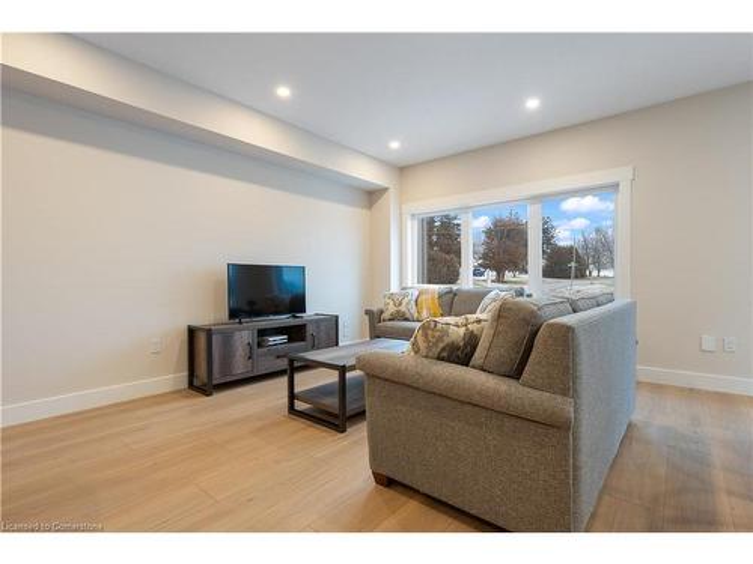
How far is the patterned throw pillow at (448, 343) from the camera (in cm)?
156.2
